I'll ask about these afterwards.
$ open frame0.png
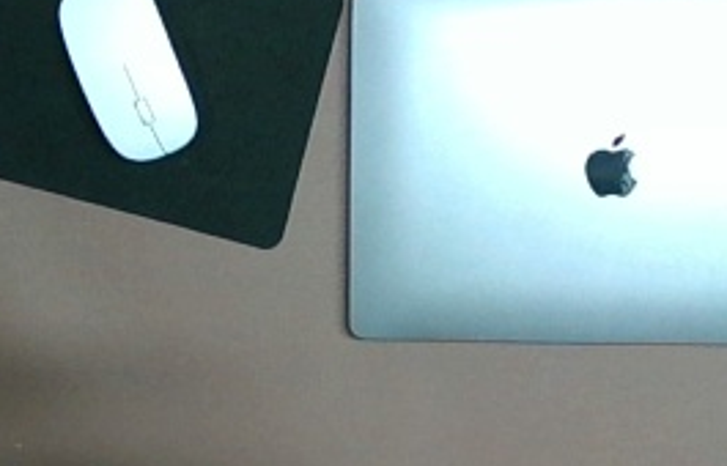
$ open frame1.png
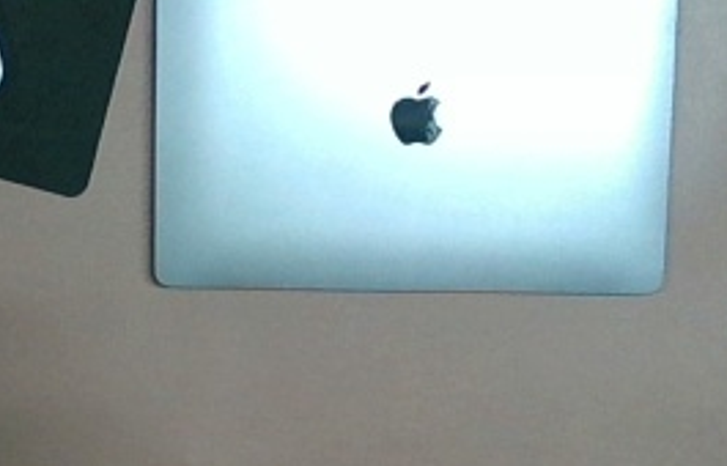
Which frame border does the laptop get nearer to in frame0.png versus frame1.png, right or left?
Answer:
right
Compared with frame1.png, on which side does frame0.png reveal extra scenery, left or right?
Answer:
left
